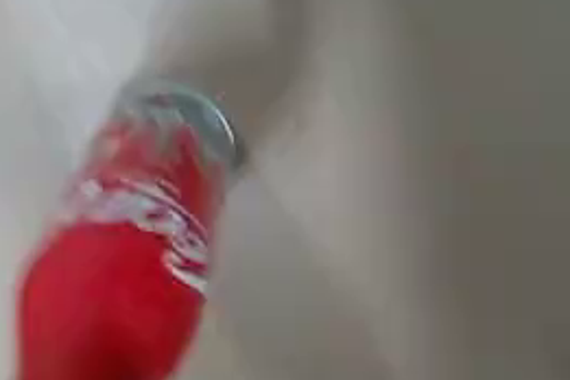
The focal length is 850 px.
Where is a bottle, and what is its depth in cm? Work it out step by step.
Location: (119, 269)
Edges: (23, 282), (177, 359)
Apparent size = √((177 − 23)² + (359 − 282)²) = 172 px
Physical size ≈ 4.6 cm
Depth = focal length × physical size / apparent size = 850 × 4.6 / 172 = 22.7 cm
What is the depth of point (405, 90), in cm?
30.4
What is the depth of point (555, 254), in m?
0.329
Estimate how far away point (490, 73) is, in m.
0.296
